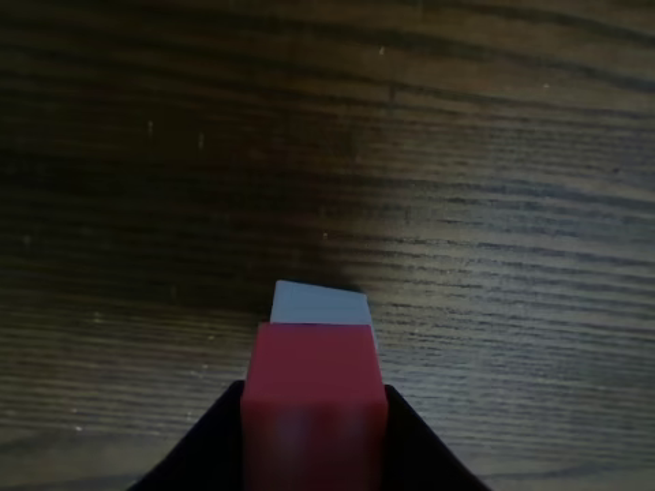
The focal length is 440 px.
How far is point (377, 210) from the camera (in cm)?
11.9
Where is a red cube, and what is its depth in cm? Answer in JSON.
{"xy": [314, 379], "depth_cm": 8.1}
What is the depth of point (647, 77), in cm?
10.9
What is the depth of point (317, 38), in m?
0.106
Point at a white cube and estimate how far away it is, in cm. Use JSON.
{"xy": [319, 307], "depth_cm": 11.8}
